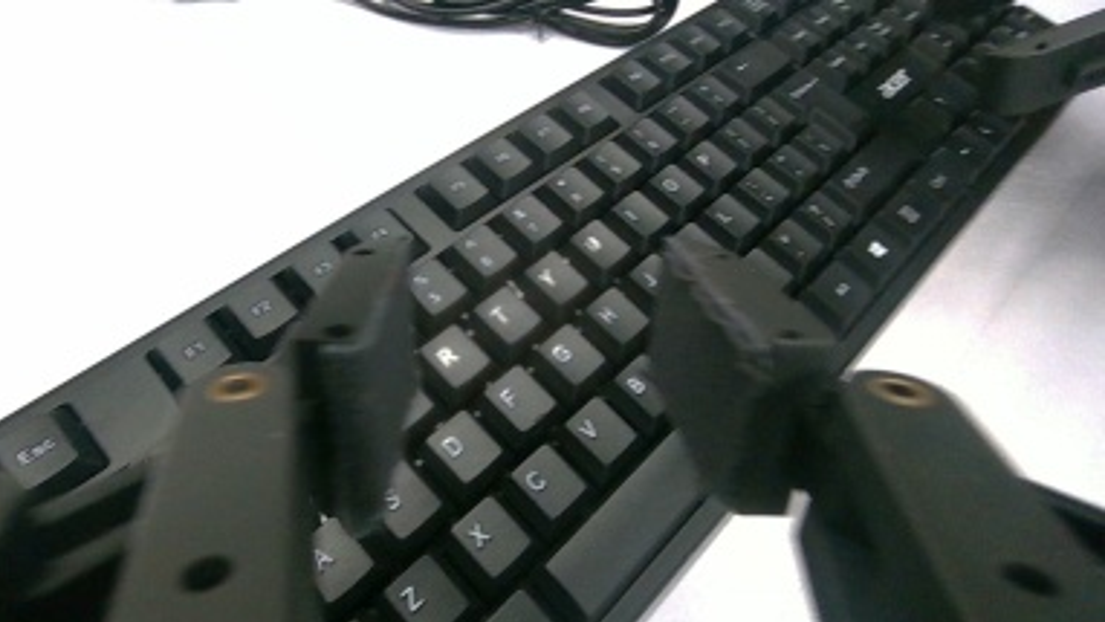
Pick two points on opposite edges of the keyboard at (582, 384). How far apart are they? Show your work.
True size ≈ 13.3 cm
Endpoints: (449, 158), (685, 559)
Size in pixels = √((685 − 449)² + (559 − 158)²) = 465 px
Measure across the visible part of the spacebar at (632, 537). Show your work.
True size ≈ 1.6 cm
Endpoints: (602, 509), (652, 557)
Size in pixels = √((652 − 602)² + (557 − 509)²) = 69 px
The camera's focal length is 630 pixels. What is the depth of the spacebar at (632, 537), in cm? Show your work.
Depth = focal length × true size / size in pixels = 630 × 1.6 / 69 = 14.6 cm
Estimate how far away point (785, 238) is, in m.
0.195
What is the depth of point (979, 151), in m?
0.231
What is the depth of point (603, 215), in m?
0.196
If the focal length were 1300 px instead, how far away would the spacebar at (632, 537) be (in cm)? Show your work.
Depth = focal length × true size / size in pixels = 1300 × 1.6 / 69 = 30.1 cm
